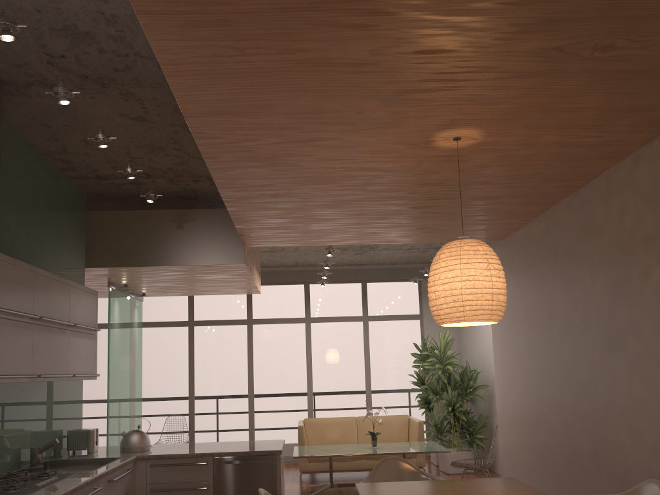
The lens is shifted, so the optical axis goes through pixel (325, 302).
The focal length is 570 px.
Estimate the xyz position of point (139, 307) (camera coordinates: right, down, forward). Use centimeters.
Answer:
(-247, 7, 754)

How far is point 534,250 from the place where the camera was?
4.95 m

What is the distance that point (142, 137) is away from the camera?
4448 millimetres

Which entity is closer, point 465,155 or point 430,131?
point 430,131

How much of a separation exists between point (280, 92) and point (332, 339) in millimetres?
7610

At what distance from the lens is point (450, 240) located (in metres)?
5.65

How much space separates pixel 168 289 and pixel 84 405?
386 cm

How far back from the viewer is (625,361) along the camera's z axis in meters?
3.60

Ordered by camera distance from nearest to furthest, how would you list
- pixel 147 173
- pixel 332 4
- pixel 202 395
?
pixel 332 4
pixel 147 173
pixel 202 395

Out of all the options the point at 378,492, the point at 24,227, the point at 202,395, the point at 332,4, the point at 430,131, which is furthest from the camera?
the point at 202,395

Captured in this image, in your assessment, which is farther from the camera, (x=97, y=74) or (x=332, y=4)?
(x=97, y=74)

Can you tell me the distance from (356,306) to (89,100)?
677 cm

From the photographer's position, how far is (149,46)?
323cm

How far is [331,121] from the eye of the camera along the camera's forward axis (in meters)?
2.88

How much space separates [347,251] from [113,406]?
4236 mm

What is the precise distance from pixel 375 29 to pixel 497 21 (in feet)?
1.47

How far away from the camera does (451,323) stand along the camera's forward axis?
2.93 m

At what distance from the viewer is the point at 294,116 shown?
2818mm

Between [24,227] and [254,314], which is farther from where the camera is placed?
[254,314]

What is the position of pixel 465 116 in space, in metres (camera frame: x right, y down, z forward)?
(0.71, -0.94, 2.88)

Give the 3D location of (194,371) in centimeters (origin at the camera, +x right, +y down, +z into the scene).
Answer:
(-228, 119, 984)

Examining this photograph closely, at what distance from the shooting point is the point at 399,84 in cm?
253

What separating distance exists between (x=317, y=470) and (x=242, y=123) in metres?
6.01
